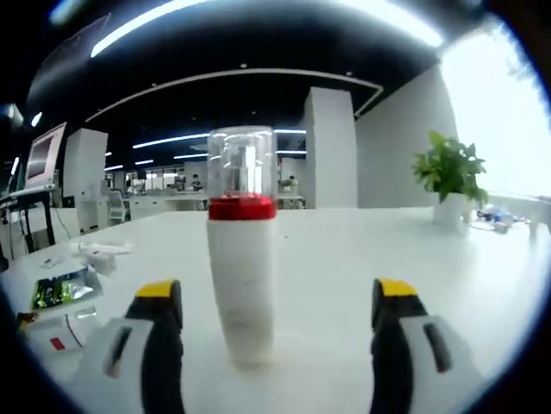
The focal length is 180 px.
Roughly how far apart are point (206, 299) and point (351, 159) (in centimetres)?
280.0

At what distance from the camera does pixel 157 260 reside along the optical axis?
0.942ft

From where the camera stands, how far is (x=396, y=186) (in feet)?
7.83

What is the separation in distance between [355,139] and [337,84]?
39.85 inches

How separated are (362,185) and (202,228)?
3589 millimetres

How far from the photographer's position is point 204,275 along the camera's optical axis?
0.25m

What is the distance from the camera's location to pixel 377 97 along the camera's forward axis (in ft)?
8.06

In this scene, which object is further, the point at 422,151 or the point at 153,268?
the point at 422,151

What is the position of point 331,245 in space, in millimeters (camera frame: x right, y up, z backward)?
(133, -96, -402)

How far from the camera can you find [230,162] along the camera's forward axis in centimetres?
9.0

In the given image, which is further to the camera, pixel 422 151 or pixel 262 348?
pixel 422 151

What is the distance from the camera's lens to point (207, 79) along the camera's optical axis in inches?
90.07

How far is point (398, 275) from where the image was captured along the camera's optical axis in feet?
0.72

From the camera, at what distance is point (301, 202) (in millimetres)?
2560

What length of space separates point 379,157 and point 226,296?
11.342 feet

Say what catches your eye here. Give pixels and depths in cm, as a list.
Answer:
- bottle (242, 259): 8.7 cm
- white desk (362, 259): 30.4 cm

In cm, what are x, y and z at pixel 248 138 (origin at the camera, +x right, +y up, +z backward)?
(-1.3, 3.4, -9.0)

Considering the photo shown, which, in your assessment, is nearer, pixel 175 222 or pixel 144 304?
pixel 144 304
